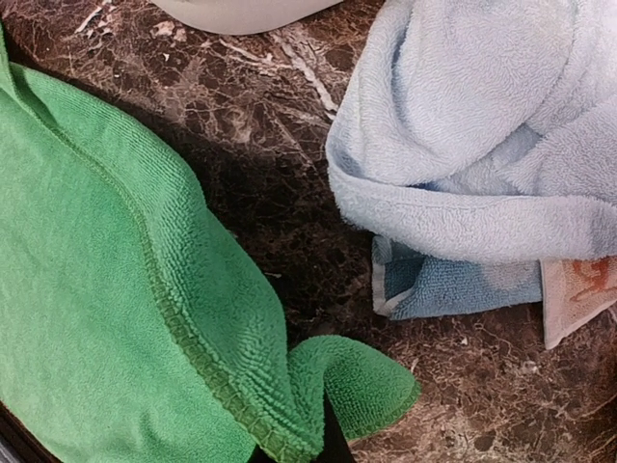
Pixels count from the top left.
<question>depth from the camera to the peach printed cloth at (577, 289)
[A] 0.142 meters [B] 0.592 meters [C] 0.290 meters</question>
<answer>[A]</answer>
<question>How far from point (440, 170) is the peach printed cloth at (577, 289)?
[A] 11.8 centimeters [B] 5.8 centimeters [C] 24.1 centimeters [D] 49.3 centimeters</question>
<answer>[A]</answer>
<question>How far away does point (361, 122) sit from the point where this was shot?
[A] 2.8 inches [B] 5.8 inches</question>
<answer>[B]</answer>
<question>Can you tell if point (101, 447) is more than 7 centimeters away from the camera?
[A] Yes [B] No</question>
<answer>[A]</answer>
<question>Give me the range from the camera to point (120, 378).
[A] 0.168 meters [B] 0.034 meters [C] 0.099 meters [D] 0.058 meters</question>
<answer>[A]</answer>
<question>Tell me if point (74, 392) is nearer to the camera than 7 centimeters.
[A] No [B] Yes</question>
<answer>[A]</answer>
